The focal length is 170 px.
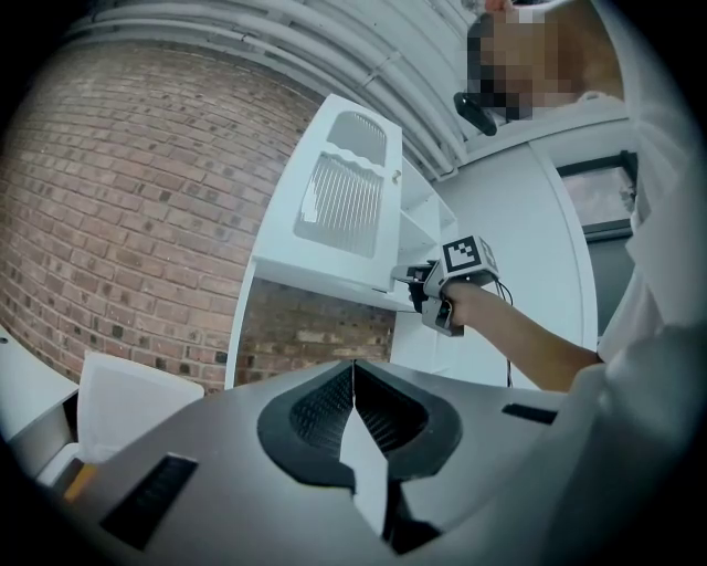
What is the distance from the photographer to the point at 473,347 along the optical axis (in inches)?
36.10

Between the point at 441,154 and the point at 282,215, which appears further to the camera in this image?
the point at 441,154

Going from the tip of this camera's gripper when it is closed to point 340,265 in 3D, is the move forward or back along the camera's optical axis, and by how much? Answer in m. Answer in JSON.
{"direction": "forward", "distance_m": 0.238}

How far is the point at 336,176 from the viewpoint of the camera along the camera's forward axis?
1.261 ft

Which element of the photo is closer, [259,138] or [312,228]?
[312,228]

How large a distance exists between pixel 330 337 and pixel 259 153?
33.90 inches

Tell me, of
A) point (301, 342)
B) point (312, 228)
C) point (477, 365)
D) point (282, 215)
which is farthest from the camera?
point (477, 365)

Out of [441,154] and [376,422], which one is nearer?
[376,422]

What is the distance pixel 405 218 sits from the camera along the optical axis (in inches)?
23.56

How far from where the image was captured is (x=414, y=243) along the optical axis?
77.5 cm

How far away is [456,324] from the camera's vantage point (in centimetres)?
24.3

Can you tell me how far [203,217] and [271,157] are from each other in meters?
0.384

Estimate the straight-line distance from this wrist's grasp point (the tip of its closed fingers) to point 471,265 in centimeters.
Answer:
20.5

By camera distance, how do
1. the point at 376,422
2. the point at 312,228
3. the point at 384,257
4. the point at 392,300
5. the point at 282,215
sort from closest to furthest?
1. the point at 376,422
2. the point at 282,215
3. the point at 312,228
4. the point at 384,257
5. the point at 392,300

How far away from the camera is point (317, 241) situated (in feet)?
1.108

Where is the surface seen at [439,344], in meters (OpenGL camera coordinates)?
(0.488, -0.367, -0.842)

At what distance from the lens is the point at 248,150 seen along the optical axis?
52.4cm

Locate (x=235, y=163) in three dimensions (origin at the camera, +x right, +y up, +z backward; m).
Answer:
(-0.458, 0.458, -0.497)

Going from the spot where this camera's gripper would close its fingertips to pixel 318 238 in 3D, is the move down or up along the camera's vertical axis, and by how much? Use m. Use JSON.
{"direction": "up", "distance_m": 0.140}

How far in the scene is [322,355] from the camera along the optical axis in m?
0.667

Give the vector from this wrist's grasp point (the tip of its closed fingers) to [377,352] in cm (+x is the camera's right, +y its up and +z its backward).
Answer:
(12.9, -35.0, -76.2)

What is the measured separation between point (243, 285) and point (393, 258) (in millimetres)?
323

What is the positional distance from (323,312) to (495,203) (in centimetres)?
153.0

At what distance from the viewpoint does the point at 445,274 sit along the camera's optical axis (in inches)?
9.17

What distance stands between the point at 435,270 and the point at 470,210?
1.431m

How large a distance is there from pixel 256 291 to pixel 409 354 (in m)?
0.704

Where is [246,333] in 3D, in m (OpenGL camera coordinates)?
(-0.361, -0.186, -0.501)
